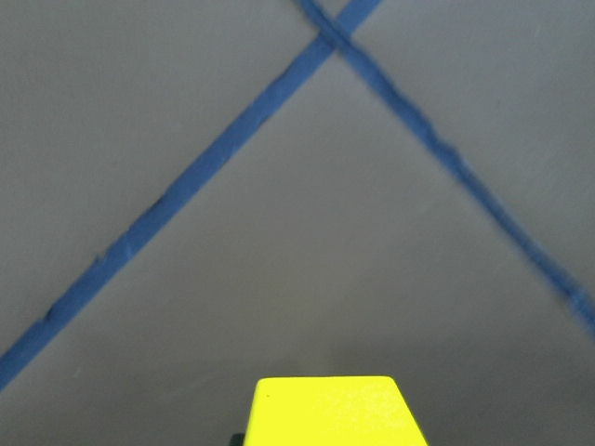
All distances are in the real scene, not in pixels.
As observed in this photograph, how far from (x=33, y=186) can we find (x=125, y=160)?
1.48 inches

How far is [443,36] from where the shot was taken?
0.632ft

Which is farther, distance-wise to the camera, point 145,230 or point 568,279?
point 568,279

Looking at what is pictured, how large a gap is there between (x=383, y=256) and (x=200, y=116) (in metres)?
0.099

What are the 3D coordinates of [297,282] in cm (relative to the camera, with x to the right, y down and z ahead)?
(0.0, 2.5, 18.7)

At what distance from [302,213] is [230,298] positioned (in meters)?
0.048

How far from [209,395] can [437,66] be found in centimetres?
17.5

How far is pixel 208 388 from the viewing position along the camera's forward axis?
0.184 meters

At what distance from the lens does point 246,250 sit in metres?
0.185

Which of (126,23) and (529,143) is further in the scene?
(529,143)

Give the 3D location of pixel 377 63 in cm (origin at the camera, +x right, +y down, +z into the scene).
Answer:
(3.5, -7.1, 18.9)

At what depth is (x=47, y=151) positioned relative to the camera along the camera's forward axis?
0.174 meters

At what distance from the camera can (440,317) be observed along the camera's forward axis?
19.6cm

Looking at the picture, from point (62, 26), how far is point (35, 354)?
0.134 meters

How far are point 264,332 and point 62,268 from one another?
87mm

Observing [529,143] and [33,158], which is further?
[529,143]

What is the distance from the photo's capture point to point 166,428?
7.16 inches

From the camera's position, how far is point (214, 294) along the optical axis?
7.21 inches

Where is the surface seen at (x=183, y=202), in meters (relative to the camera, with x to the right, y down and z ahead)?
(-0.048, -0.010, 0.181)

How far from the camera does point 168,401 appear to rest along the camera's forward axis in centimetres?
18.2

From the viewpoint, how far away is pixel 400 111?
191mm
